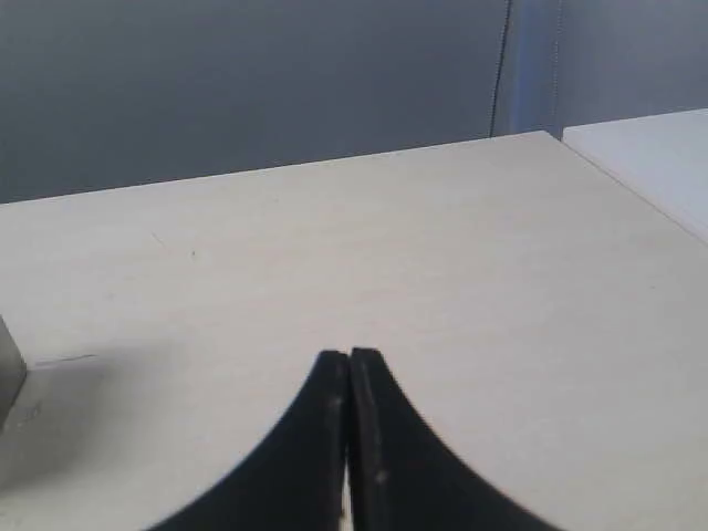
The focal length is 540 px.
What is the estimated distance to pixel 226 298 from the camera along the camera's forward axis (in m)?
0.447

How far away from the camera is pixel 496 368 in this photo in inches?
14.29

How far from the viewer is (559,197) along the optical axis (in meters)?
0.549

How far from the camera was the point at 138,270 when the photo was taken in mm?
489

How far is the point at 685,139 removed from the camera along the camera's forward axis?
625 mm

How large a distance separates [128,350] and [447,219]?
30.3 cm

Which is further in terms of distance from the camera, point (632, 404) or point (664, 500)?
point (632, 404)

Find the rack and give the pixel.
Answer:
(9, 371)

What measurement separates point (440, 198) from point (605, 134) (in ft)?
0.799

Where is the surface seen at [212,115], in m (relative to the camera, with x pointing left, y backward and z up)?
(0.220, -0.863, 0.198)

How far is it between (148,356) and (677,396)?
1.149ft

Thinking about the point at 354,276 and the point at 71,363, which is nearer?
the point at 71,363

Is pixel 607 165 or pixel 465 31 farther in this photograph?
pixel 465 31

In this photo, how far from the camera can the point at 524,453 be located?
1.013 feet

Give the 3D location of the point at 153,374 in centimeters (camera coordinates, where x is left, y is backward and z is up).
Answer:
(13.8, -38.1, -9.3)

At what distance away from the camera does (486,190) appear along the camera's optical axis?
0.573m

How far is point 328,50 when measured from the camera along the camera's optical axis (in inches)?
32.83

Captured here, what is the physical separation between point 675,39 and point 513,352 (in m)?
0.570
